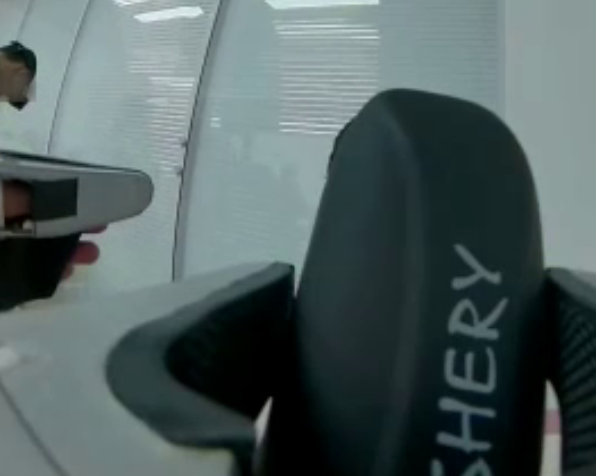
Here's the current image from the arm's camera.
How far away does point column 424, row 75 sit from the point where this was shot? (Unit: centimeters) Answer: Close to 84.8 cm.
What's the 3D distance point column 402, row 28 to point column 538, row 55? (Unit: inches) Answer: Around 16.8 in, point to point.
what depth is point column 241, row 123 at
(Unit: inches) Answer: I'd estimate 45.7 in.
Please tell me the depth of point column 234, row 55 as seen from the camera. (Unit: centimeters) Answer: Estimated at 116.0 cm.
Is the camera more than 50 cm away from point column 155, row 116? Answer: yes
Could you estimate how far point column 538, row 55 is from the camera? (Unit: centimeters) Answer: Its depth is about 66.7 cm.
